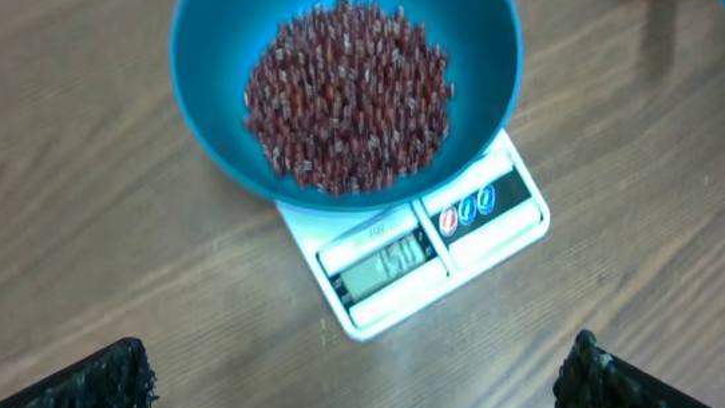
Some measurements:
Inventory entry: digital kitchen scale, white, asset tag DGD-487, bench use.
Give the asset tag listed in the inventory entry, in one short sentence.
The asset tag listed is DGD-487.
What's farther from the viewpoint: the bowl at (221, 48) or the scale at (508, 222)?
scale
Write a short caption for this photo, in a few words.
Blue bowl of dark red pieces on a scale
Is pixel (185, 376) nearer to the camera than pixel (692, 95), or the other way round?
pixel (185, 376)
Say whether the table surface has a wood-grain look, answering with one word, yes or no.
Yes
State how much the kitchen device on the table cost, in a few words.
Can't tell from the photo.
